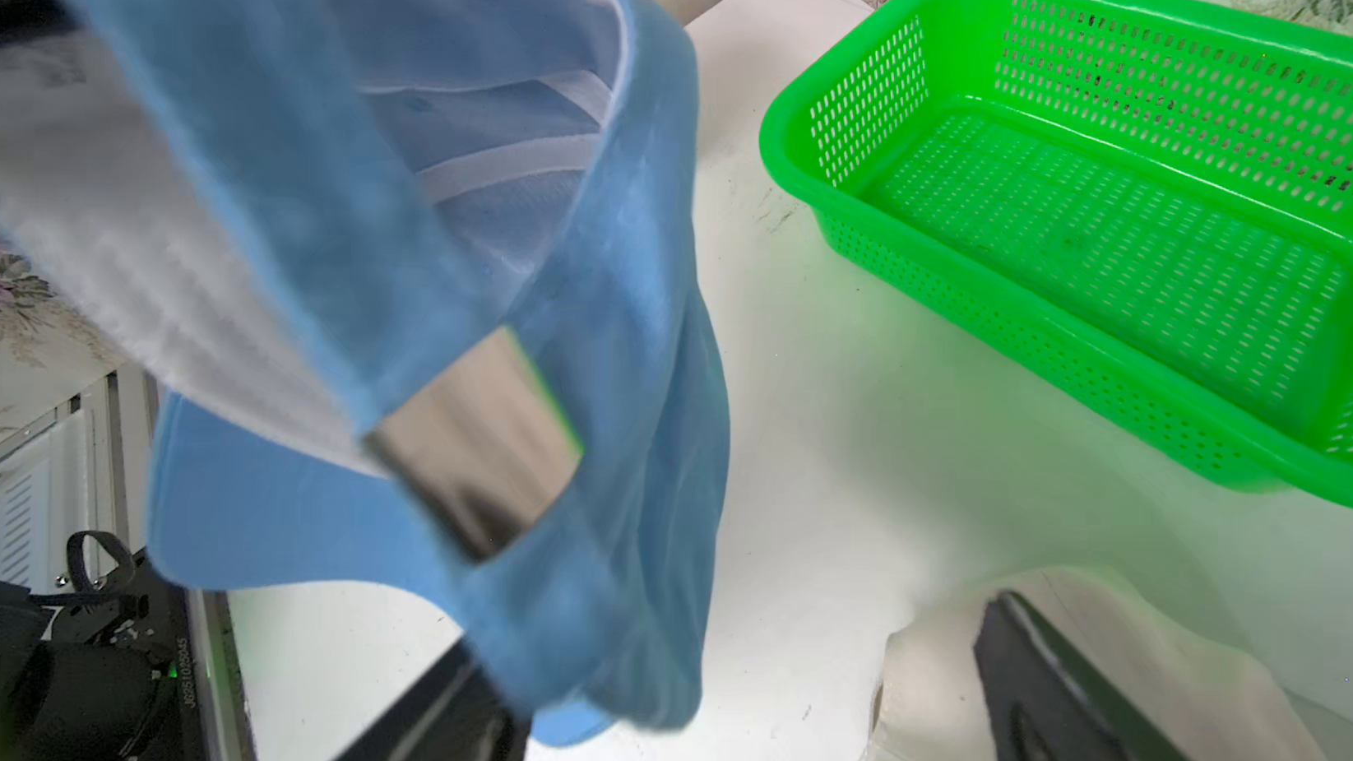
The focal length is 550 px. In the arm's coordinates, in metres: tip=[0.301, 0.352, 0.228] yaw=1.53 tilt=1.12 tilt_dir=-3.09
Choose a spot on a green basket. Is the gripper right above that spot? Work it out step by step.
Green basket: at (1213, 206)
Where the gripper would land: (830, 705)
Error right in the picture ≈ 0.283 m
Error up in the picture ≈ 0.267 m
Picture right, in the arm's axes = (cos(yaw), sin(yaw)) = (cos(1.53), sin(1.53)) = (0.041, 0.999)
Picture up, in the arm's axes = (-sin(yaw), cos(yaw)) = (-0.999, 0.041)
Move = error right * picture right + error up * picture up = 0.283 * (0.041, 0.999) + 0.267 * (-0.999, 0.041) = (-0.255, 0.294) m
New position = tip + move = (0.301, 0.352) + (-0.255, 0.294) = (0.046, 0.646) m
Distance to move = sqrt((-0.255)^2 + 0.294^2) = 0.389 m
Lined up (within 0.02 m)? 0.389 >= 0.02, so no
